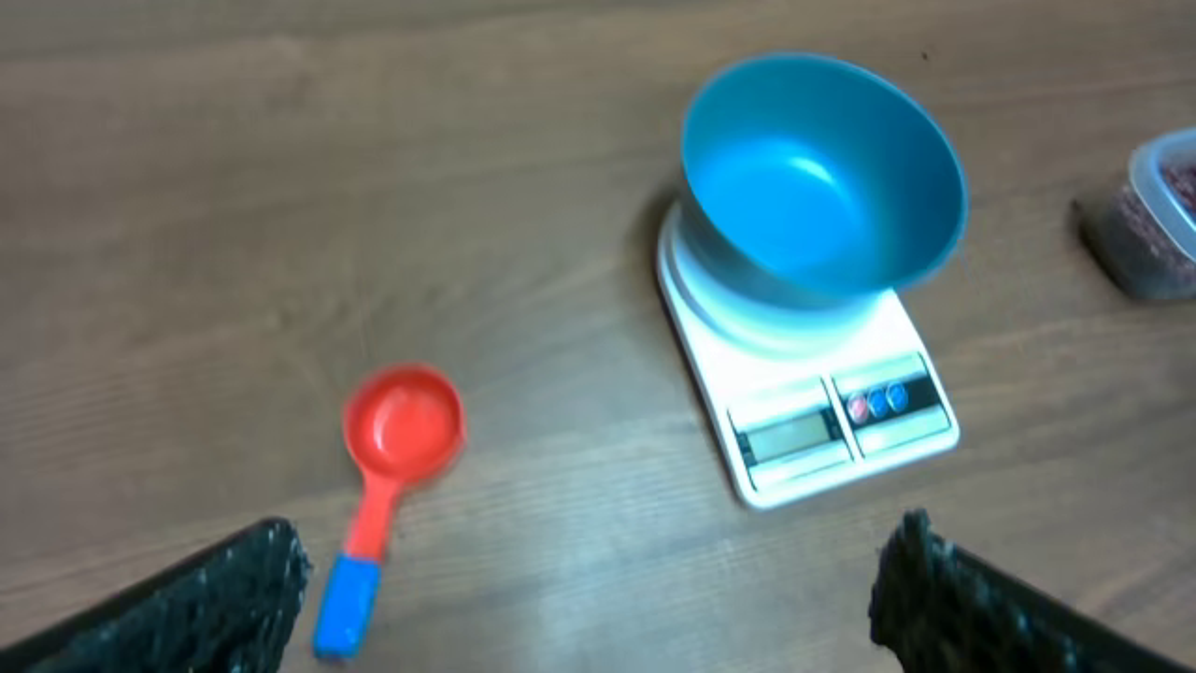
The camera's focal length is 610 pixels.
Would a small pan to the right move the white scale seen at <828, 408> closer to the edge of the picture? Return JSON. -> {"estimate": "no"}
Which half of a mirrored copy of this photo contains the blue bowl seen at <825, 171>, right or left? Return JSON. -> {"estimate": "left"}
Suppose the photo fades out column by column, beginning on the left. Is the white scale seen at <828, 408> gone before the middle of the picture? Return JSON. -> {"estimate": "no"}
